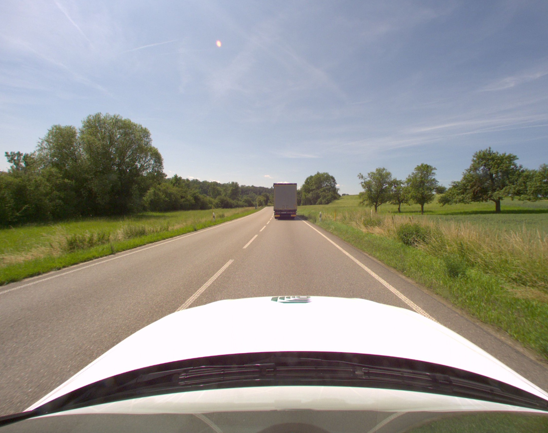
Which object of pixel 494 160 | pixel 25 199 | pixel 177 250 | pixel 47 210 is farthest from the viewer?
pixel 47 210

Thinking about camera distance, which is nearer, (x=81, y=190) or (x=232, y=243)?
(x=232, y=243)

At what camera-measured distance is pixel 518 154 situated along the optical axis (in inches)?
993

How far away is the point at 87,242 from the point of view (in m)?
9.99

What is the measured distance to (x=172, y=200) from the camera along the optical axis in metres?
61.8

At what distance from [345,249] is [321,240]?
2.14 meters

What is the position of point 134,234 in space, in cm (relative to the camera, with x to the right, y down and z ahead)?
(-712, 91, 1294)

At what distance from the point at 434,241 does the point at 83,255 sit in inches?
407

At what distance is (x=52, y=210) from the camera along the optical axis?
91.7 feet

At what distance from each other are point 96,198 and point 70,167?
19.3ft

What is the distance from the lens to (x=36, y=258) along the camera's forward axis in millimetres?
8056

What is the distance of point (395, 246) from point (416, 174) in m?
25.8

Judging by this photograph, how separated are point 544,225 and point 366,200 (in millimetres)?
17294

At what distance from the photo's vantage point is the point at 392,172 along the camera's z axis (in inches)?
1118

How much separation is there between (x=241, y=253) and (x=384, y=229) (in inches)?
240

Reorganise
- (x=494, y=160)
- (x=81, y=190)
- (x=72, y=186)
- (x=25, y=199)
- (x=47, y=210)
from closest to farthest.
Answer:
(x=25, y=199)
(x=494, y=160)
(x=47, y=210)
(x=81, y=190)
(x=72, y=186)

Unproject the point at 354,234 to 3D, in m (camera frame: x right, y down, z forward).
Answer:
(4.04, 0.87, 11.85)

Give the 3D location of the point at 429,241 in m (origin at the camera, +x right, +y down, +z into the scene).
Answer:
(4.57, 0.73, 6.88)

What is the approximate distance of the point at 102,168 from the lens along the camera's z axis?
31.7 metres

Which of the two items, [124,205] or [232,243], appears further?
[124,205]

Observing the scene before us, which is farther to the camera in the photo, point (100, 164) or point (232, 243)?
point (100, 164)

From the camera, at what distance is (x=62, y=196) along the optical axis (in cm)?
2939

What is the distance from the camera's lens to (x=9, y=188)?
24507 mm
